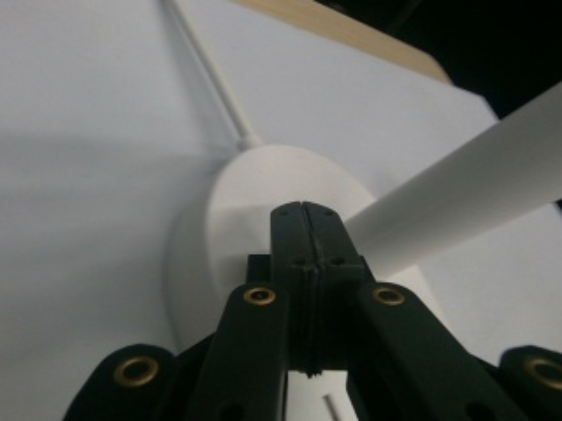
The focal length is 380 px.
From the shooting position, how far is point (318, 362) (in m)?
0.078

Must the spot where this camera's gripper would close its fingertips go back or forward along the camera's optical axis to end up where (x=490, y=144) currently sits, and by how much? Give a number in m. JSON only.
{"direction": "back", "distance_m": 0.026}

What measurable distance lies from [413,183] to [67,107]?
117 mm

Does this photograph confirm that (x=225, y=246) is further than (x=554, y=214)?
No

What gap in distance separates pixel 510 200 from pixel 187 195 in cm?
10.4

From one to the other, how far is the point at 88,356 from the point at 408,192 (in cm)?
9.5

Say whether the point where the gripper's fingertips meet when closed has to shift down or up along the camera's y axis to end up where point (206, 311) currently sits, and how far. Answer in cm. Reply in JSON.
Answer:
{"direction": "down", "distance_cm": 2.0}

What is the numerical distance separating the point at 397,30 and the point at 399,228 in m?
1.382

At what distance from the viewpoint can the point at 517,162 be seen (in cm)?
8.4

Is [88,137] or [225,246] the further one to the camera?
[88,137]

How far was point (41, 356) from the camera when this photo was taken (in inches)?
3.62

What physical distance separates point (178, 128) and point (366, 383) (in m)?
0.125

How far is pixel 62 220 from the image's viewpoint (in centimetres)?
11.1

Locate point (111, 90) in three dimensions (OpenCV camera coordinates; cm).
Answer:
(-6.6, -4.7, 14.6)

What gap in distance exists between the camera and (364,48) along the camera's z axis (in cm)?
40.4

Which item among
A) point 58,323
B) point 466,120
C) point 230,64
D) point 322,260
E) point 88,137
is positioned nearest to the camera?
point 322,260

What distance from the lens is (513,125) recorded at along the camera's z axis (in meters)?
0.085

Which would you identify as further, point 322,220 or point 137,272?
point 137,272

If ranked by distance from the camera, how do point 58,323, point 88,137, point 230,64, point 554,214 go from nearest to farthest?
point 58,323 → point 88,137 → point 230,64 → point 554,214

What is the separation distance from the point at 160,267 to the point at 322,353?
0.067m

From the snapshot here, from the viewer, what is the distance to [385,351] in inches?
2.31

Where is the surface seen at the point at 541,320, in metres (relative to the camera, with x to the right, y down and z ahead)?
(0.199, 0.084, 0.297)

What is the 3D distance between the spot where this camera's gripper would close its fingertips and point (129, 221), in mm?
56

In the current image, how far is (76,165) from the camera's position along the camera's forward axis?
0.399 feet

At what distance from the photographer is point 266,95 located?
0.211 m

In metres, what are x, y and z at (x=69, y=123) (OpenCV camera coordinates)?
(-0.073, -0.030, 0.127)

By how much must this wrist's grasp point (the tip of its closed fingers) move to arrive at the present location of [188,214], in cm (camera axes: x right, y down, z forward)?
(-3.4, -0.6, 0.6)
